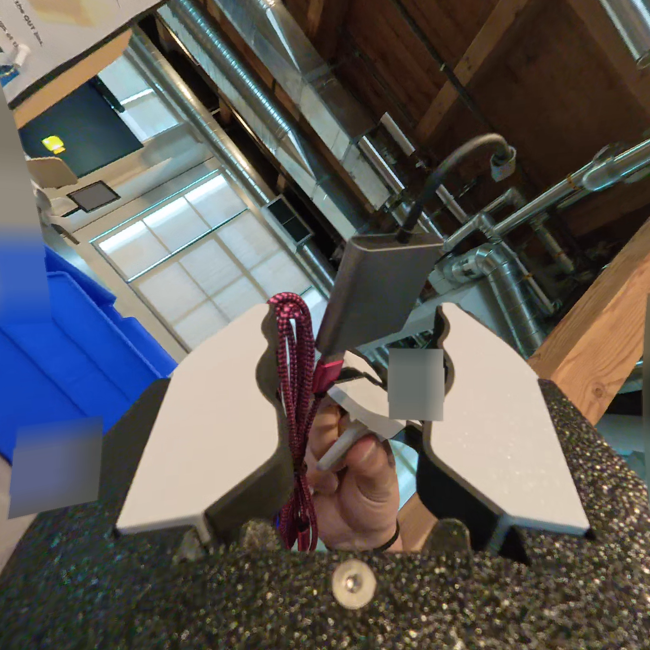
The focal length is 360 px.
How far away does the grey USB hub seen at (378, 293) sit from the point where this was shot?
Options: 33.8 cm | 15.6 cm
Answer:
15.6 cm
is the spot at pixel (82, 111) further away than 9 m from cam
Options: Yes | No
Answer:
No
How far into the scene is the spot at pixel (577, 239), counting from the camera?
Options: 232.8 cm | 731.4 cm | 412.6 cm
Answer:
232.8 cm
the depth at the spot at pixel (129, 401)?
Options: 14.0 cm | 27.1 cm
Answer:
27.1 cm
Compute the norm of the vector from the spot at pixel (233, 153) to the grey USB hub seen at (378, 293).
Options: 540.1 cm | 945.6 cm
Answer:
540.1 cm
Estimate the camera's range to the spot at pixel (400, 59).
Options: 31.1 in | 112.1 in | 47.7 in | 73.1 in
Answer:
112.1 in
